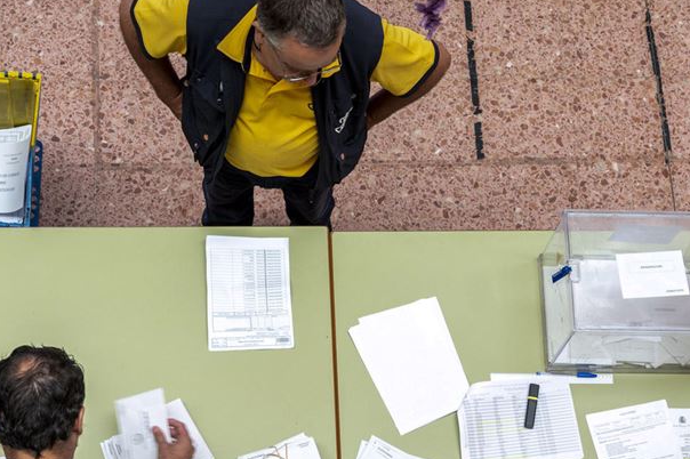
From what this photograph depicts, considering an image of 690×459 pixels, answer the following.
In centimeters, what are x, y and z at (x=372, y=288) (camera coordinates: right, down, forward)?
(7, 16, 255)

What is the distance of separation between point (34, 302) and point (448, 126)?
1.76 metres

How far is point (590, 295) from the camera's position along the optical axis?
96.2 inches

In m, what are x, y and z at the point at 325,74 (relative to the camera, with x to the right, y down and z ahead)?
(-0.05, -0.36, 2.25)

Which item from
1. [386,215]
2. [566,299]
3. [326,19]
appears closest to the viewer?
[326,19]

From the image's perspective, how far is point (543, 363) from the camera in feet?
8.32

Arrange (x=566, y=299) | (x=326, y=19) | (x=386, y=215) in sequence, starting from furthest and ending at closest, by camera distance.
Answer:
1. (x=386, y=215)
2. (x=566, y=299)
3. (x=326, y=19)

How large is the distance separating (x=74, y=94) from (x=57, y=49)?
0.62 feet

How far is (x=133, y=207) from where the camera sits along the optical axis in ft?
10.9

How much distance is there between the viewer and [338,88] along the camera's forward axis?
7.58 feet

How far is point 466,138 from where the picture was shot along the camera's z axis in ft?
11.7

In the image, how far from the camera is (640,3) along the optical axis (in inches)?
152

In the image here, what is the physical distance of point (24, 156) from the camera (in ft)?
9.00

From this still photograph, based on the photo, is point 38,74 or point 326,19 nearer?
point 326,19

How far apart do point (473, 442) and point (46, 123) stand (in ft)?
6.31

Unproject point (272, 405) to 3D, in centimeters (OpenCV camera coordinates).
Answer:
(-18, 44, 237)

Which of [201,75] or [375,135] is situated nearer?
[201,75]

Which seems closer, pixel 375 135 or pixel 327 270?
pixel 327 270

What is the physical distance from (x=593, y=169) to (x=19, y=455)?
93.8 inches

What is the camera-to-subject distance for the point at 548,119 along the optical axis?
3.64 meters

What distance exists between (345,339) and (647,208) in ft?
5.23

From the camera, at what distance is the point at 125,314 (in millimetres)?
2409

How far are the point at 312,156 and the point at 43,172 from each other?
1.24 metres
